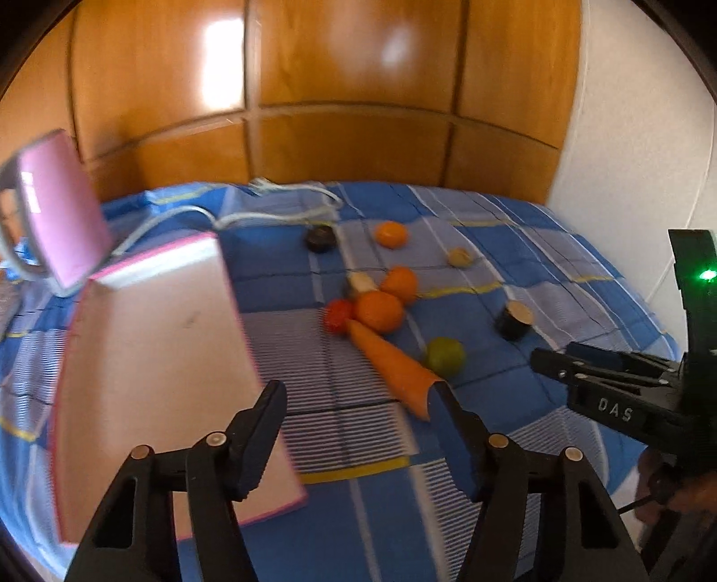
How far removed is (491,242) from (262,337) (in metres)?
0.340

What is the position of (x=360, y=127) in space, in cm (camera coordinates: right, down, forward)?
(0.8, -33.1, 41.3)

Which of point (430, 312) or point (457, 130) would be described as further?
point (457, 130)

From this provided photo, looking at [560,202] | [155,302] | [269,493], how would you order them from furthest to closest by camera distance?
[560,202] > [155,302] > [269,493]

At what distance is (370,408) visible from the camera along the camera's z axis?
17.9cm

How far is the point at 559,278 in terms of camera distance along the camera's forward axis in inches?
12.73

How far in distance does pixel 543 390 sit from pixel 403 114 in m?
0.489

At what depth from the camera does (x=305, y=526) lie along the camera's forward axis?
0.389 feet

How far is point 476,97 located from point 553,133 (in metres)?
0.275

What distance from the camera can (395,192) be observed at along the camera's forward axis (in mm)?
447

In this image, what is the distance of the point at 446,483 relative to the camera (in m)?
0.140

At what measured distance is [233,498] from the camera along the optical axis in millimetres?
59

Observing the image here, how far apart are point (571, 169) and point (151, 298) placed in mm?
918

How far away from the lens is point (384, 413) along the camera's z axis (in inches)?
6.96

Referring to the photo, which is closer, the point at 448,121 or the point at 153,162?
the point at 153,162

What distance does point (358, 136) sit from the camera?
0.425m

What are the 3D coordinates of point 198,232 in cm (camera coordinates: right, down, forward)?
(-20.4, -10.3, 30.4)

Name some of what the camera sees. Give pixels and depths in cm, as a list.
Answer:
- pink-rimmed tray [148,358]: 18.4 cm
- carrot [389,367]: 18.6 cm
